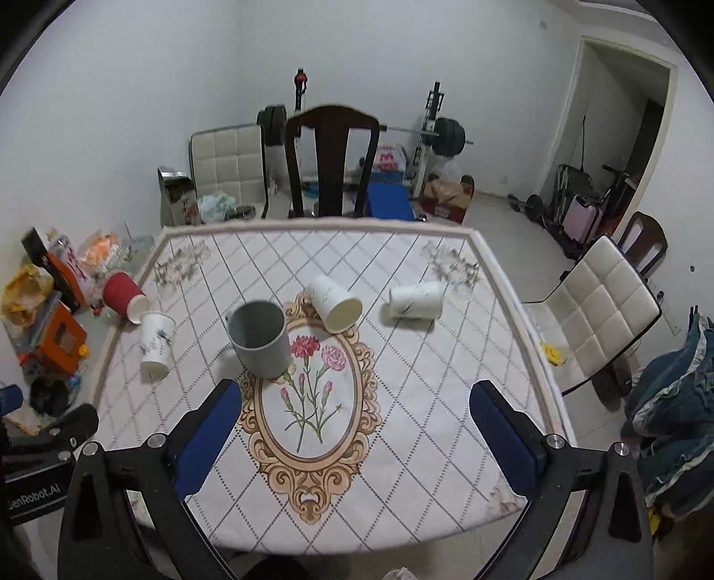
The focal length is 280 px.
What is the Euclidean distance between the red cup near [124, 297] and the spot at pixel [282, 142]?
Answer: Around 173.6 centimetres
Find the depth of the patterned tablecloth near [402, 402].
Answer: Around 40.3 centimetres
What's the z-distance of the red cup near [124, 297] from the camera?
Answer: Around 40.4 centimetres
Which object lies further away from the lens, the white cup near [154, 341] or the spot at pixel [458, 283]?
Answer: The spot at pixel [458, 283]
